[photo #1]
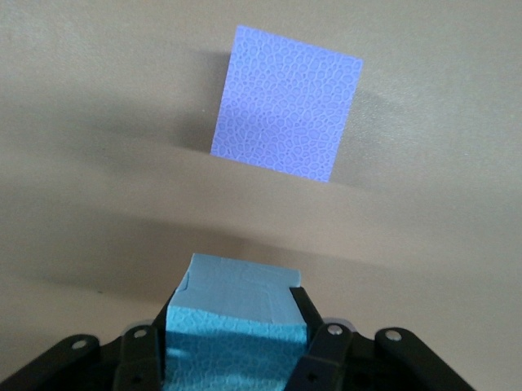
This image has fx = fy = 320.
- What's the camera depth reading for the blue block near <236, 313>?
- About 0.125 m.
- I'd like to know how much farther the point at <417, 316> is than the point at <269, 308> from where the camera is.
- About 0.105 m.
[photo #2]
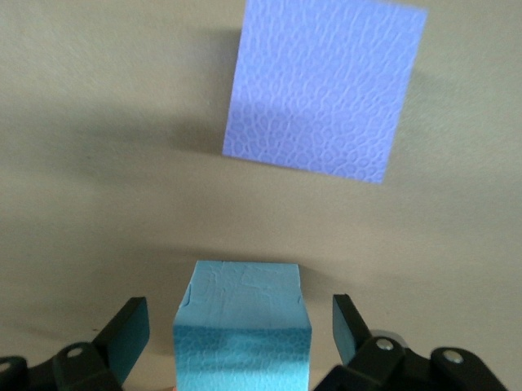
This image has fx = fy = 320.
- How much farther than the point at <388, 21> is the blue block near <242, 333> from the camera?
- About 0.030 m.
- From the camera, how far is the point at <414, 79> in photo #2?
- About 0.161 m.
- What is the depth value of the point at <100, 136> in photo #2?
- About 0.161 m.
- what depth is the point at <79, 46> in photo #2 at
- About 0.152 m.
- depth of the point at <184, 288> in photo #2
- About 0.179 m.
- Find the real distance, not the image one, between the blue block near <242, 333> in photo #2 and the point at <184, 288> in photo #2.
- About 0.063 m.
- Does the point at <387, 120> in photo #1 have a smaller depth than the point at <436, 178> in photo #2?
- No.
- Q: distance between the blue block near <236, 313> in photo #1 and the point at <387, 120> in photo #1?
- About 0.154 m.
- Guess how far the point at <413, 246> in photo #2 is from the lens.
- About 0.180 m.
